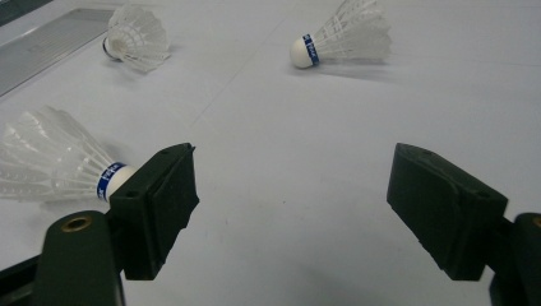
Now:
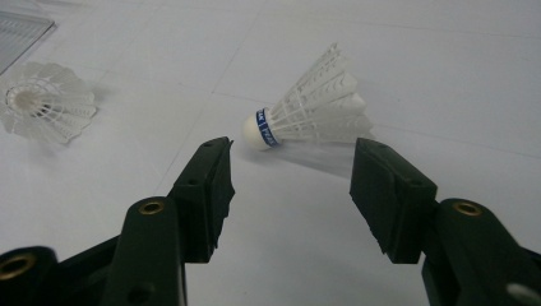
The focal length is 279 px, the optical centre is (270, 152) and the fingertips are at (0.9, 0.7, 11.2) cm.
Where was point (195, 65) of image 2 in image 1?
[248, 31]
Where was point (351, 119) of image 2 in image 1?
[377, 38]
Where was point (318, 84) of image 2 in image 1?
[353, 12]
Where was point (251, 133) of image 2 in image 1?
[300, 50]
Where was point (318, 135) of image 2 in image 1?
[351, 53]
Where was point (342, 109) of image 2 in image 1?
[371, 30]
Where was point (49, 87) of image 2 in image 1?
[136, 37]
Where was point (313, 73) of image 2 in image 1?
[350, 4]
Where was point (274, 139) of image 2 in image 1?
[317, 56]
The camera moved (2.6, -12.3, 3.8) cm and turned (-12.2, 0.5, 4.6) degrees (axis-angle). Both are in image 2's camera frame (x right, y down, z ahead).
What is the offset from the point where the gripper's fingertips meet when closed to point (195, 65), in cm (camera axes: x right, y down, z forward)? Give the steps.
In image 1: (248, 31)
Lens distortion: small
With the camera's turn undone = (248, 31) rotated by (12.2, -0.5, -4.6) degrees = (229, -45)
Shift in y = -45 − 65 = -110 px
Pixels from centre = -45 − 152 = -197 px
Depth = (focal length × move down − pixels from centre × move ahead) ÷ shift = (279 × (-12.3) − (-197) × 3.8) ÷ (-110) = (-3431.7 − (-748.6)) ÷ (-110) = -2683.1 ÷ (-110) = 24.4 cm
Right of the camera = (x − centre x) × depth ÷ focal length = (195 − 270) × 24.4 ÷ 279 = -6.6 cm
Down from the camera = (y − centre y) × depth ÷ focal length = (65 − 152) × 24.4 ÷ 279 = -7.6 cm
From the fingertips = (right, down, depth) − fingertips = (-6.6, -7.6, 24.4) − (0.9, 0.7, 11.2) = (-7.5, -8.3, 13.2) cm
Between the fingers? no
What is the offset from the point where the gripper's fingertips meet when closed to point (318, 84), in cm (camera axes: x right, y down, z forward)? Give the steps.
In image 1: (353, 12)
Lens distortion: small
With the camera's turn undone = (353, 12) rotated by (12.2, -0.5, -4.6) degrees = (347, -80)
Shift in y = -80 − 84 = -164 px
Pixels from centre = -80 − 152 = -232 px
Depth = (focal length × move down − pixels from centre × move ahead) ÷ shift = (279 × (-12.3) − (-232) × 3.8) ÷ (-164) = (-3431.7 − (-881.6)) ÷ (-164) = -2550.1 ÷ (-164) = 15.5 cm
Right of the camera = (x − centre x) × depth ÷ focal length = (318 − 270) × 15.5 ÷ 279 = 2.7 cm
Down from the camera = (y − centre y) × depth ÷ focal length = (84 − 152) × 15.5 ÷ 279 = -3.8 cm
From the fingertips = (right, down, depth) − fingertips = (2.7, -3.8, 15.5) − (0.9, 0.7, 11.2) = (1.8, -4.5, 4.3) cm
Between the fingers? no
